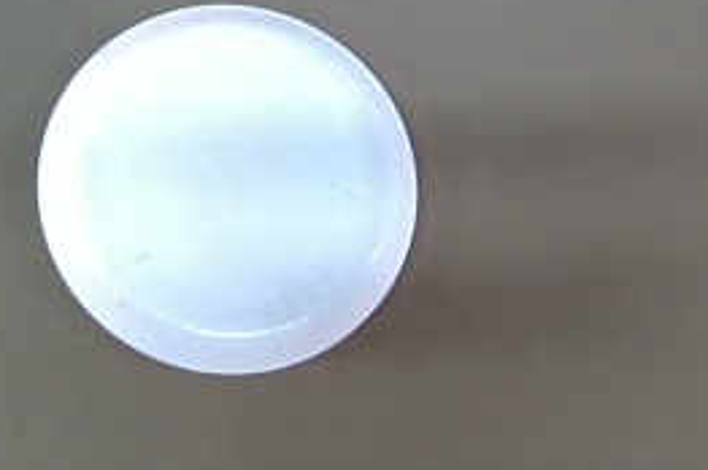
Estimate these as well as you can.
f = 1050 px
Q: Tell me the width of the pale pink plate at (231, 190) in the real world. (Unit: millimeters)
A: 186 mm
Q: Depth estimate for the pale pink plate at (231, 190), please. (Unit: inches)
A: 20.8 in
